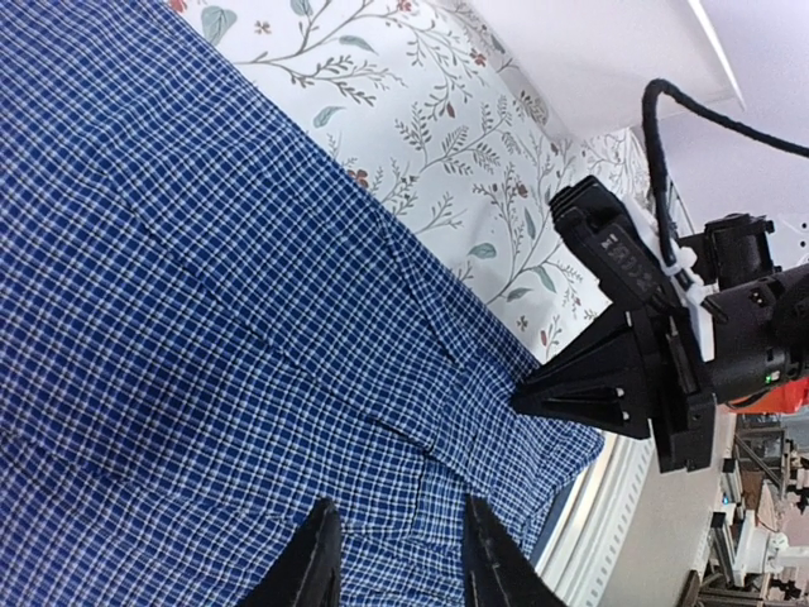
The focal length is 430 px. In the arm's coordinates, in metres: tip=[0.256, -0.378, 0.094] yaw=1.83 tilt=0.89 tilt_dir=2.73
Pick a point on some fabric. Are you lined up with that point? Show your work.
Fabric: pixel (237, 347)
Where the gripper would land if lowered straight down: (276, 463)
Gap right in the picture ≈ -0.017 m
Gap up in the picture ≈ 0.046 m
Picture right, in the arm's axes = (cos(yaw), sin(yaw)) = (cos(1.83), sin(1.83)) = (-0.256, 0.967)
Picture up, in the arm's axes = (-sin(yaw), cos(yaw)) = (-0.967, -0.256)
Move = gap right × picture right + gap up × picture up = -0.017 × (-0.256, 0.967) + 0.046 × (-0.967, -0.256) = (-0.040, -0.028) m
Target = tip + move = (0.256, -0.378) + (-0.040, -0.028) = (0.216, -0.406) m
Length of the move = √((-0.040)² + (-0.028)²) = 0.049 m
Lined up (within 0.02 m)? 0.049 ≥ 0.02, so no
